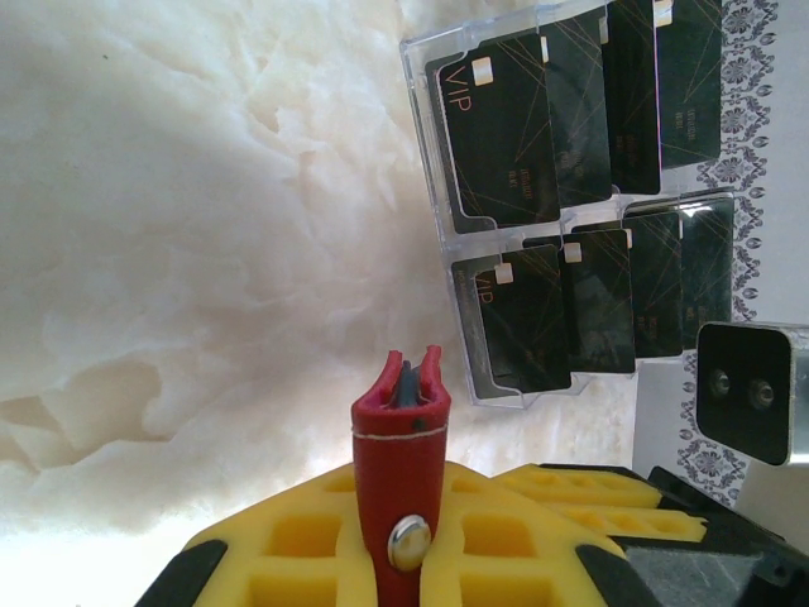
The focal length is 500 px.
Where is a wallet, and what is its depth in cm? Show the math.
Location: (402, 444)
Endpoints: (355, 476), (443, 476)
Apparent span = 443 - 355 = 88 px
True span ~ 1.2 cm
Depth = focal length * true span / apparent span = 500 * 1.2 / 88 = 6.8 cm
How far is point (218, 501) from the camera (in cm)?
16.9
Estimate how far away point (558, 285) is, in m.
0.26
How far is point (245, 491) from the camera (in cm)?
17.7
